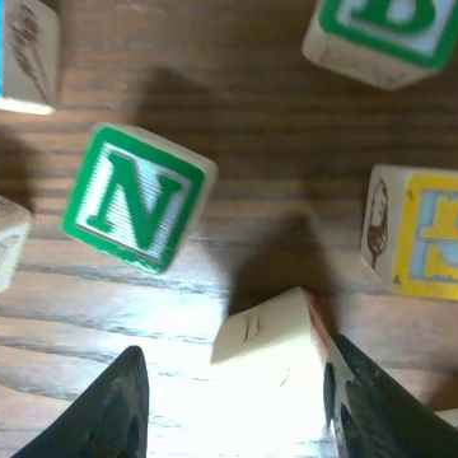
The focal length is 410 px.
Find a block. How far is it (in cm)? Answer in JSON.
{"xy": [145, 180], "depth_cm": 10.0}
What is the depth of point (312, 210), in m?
0.129
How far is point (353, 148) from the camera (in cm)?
12.4
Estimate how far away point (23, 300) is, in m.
0.142
